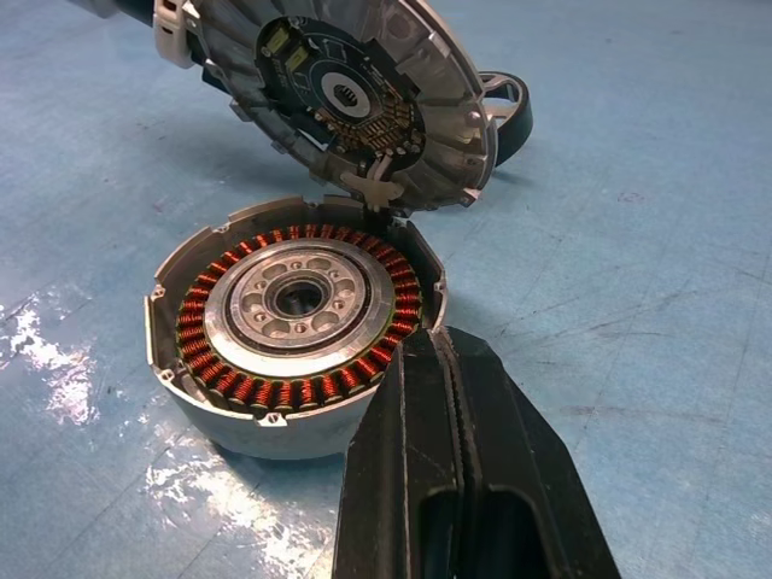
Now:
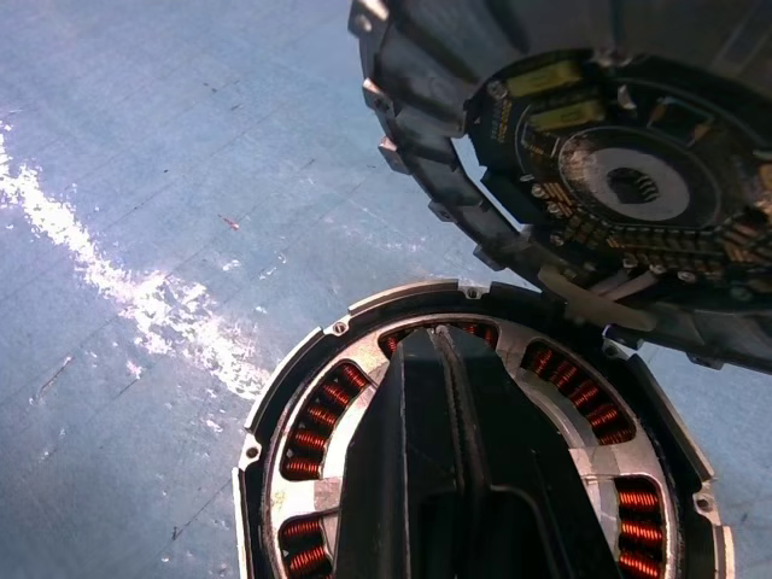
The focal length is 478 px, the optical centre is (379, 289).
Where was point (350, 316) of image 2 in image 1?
[230, 222]
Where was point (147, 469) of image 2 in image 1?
[91, 357]
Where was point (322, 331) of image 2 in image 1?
[210, 230]
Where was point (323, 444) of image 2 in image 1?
[211, 293]
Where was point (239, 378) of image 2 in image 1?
hidden
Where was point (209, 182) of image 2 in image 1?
[140, 185]
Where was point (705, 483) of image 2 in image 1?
[440, 276]
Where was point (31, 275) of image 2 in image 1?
out of view
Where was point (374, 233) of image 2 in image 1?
hidden
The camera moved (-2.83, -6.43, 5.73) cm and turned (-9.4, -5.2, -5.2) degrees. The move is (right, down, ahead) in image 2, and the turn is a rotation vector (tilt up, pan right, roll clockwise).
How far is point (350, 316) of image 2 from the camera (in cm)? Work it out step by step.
Match in image 1: (230, 222)
Lens distortion: small
Corrected for the turn = (230, 222) rotated by (9.4, 5.2, 5.2) degrees = (282, 130)
Shift in y = 130 - 316 = -186 px
Pixels from centre = 130 - 289 = -159 px
Depth = (focal length × move down - pixels from centre × move ahead) / shift = (478 × (-6.43) - (-159) × 5.73) / (-186) = (-3073.54 - (-911.07)) / (-186) = -2162.47 / (-186) = 11.6 cm
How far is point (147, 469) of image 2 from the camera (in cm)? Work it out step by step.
Match in image 1: (91, 357)
Lens distortion: small
Corrected for the turn = (91, 357) rotated by (9.4, 5.2, 5.2) degrees = (147, 254)
Shift in y = 254 - 469 = -215 px
Pixels from centre = 254 - 289 = -35 px
Depth = (focal length × move down - pixels from centre × move ahead) / shift = (478 × (-6.43) - (-35) × 5.73) / (-215) = (-3073.54 - (-200.55)) / (-215) = -2872.99 / (-215) = 13.4 cm
